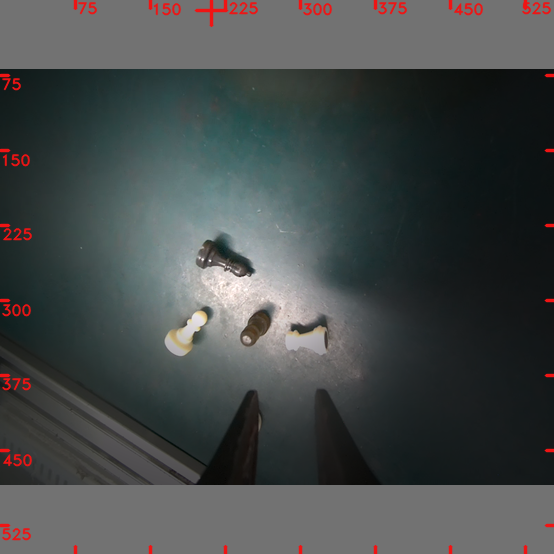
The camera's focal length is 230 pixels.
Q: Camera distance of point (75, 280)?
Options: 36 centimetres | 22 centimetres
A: 22 centimetres
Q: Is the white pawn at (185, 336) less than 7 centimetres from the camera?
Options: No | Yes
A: No
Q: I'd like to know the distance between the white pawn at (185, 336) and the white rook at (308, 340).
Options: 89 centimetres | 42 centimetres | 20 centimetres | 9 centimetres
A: 9 centimetres
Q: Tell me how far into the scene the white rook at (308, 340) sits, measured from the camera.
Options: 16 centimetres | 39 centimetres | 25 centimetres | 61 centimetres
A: 16 centimetres
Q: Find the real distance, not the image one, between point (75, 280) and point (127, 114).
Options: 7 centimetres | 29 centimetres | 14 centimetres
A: 14 centimetres
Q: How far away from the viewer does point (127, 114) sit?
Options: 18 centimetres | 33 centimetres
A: 18 centimetres
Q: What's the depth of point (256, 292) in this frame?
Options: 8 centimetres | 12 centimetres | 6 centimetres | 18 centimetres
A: 18 centimetres
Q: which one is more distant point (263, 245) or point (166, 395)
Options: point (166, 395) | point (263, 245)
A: point (166, 395)
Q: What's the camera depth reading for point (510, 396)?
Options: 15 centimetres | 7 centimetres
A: 15 centimetres
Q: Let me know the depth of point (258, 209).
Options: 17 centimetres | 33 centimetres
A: 17 centimetres
